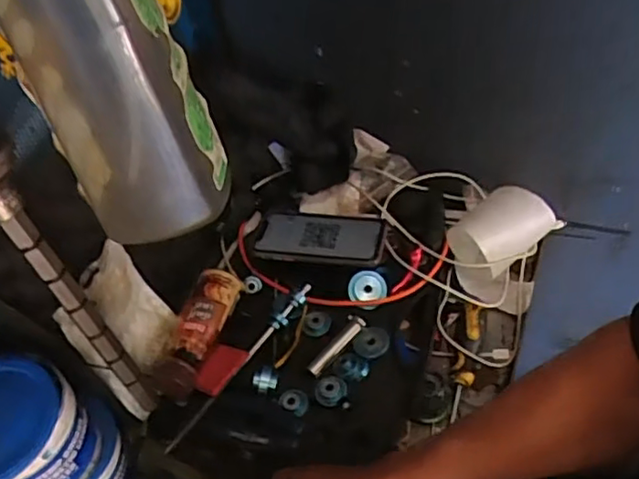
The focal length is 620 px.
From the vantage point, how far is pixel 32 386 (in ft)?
1.63

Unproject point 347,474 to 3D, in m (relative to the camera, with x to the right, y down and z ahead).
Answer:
(0.021, 0.174, 0.459)

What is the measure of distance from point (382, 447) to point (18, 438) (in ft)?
1.04

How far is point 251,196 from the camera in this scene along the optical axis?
79.5 cm

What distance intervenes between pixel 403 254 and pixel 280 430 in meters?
0.24

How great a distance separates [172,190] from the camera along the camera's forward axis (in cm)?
25.2

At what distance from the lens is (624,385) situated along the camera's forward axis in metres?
0.42

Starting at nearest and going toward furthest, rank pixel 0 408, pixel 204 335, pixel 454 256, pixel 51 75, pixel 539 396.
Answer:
1. pixel 51 75
2. pixel 539 396
3. pixel 0 408
4. pixel 204 335
5. pixel 454 256

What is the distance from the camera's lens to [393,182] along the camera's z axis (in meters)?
0.77

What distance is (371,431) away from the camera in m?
0.59

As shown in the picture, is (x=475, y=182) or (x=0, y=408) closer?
(x=0, y=408)

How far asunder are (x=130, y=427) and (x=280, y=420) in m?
0.15

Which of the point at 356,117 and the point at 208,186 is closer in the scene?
the point at 208,186

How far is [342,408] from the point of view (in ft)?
1.95

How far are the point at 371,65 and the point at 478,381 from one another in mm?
377

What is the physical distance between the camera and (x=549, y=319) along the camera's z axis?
898 mm

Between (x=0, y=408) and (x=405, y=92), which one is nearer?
(x=0, y=408)

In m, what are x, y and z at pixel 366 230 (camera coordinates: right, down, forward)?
(0.054, -0.010, 0.712)

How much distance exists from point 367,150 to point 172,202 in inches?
22.34

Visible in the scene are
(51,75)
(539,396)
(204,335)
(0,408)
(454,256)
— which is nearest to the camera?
(51,75)

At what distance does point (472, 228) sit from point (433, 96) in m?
0.16

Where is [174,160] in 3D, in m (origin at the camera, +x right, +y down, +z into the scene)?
(-0.057, -0.031, 0.244)

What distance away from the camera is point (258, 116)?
0.70 m
